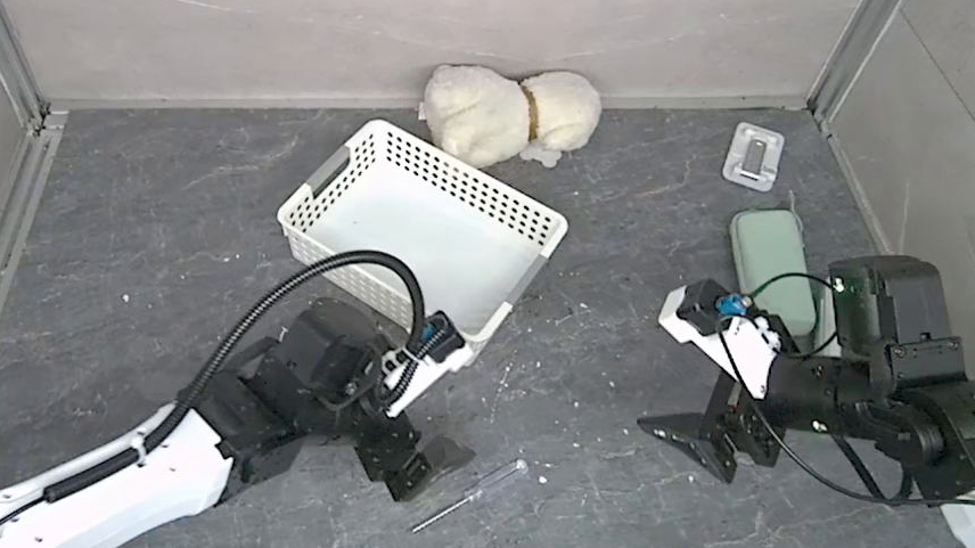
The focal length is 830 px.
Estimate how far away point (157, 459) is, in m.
0.54
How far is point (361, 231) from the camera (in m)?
1.08
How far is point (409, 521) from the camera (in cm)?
85.5
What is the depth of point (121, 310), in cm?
102.2
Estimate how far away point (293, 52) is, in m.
1.20
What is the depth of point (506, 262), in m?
1.06
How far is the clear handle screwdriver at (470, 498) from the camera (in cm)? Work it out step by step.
True span: about 13.7 cm
Edges: (414, 532), (527, 463)
Span in pixels = sqrt((527 - 414)^2 + (532 - 463)^2) = 132 px
Distance from the camera = focal length * true span / span in pixels = 830 * 13.7 / 132 = 86.1 cm
